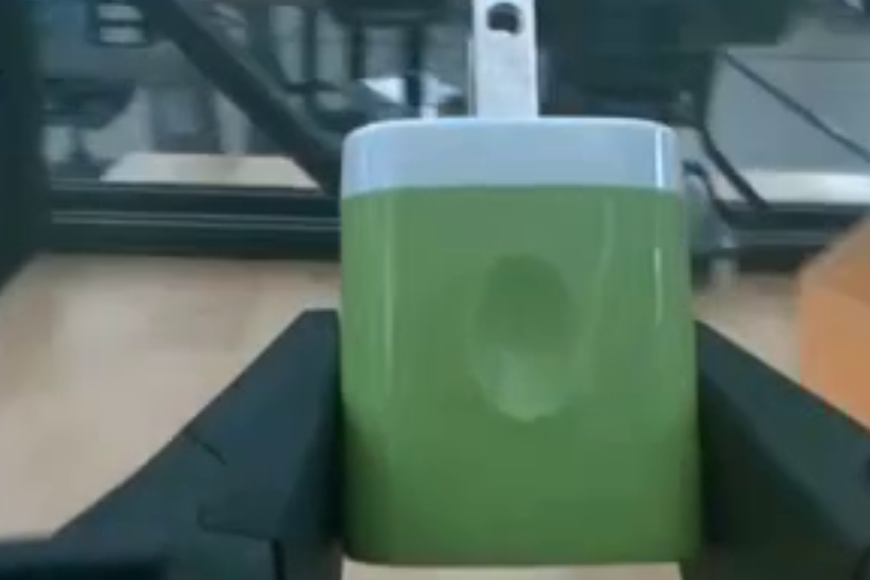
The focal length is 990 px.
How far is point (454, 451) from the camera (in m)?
0.084
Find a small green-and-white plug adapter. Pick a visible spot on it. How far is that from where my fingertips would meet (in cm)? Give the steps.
Where the fingertips would meet: at (530, 378), depth ≈ 10.9 cm
Small green-and-white plug adapter: at (524, 388), depth ≈ 8.5 cm
Forward = object depth - fingertip depth = 8.5 - 10.9 = -2.4 cm
Right of the fingertips ≈ -0.3 cm
Down from the fingertips ≈ -0.3 cm
Distance = √(forward² + right² + down²) = √((-2.4)² + (-0.3)² + (-0.3)²) = 2.4 cm
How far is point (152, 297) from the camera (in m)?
0.533
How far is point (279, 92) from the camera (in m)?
0.557
